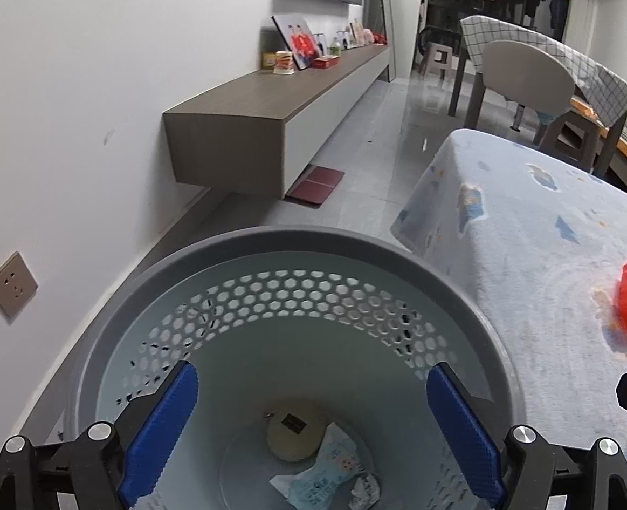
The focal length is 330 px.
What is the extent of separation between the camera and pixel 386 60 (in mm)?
2450

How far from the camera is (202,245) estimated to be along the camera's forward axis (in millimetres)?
233

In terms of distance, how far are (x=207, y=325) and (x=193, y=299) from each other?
0.03m

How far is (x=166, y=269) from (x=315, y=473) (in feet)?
0.84

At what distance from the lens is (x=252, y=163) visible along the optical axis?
2.431 ft

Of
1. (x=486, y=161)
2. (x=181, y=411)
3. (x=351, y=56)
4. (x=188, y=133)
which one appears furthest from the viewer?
(x=351, y=56)

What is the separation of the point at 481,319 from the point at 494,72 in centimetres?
120.8

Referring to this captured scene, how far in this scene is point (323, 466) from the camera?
303 mm

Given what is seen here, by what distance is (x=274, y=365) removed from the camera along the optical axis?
32.3 cm

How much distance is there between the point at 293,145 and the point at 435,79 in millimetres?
3534

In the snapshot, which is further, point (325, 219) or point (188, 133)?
point (325, 219)

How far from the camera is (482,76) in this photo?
1035 millimetres

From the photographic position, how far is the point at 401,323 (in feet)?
0.84

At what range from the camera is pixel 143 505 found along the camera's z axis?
5.50 inches

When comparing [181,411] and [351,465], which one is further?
[351,465]

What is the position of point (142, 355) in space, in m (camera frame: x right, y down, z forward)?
(-0.124, 0.071, 0.209)

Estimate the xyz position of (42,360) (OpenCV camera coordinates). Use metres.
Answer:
(-0.546, 0.200, 0.472)
